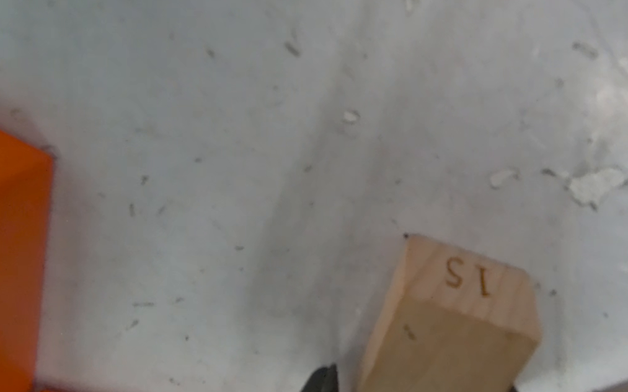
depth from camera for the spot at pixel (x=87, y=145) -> Depth: 0.092m.
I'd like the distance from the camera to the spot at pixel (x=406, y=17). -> It's about 0.059m away.
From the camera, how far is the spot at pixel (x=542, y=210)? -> I'd estimate 0.067m.
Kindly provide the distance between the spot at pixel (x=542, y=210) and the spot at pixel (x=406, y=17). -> About 0.039m, straight-line.
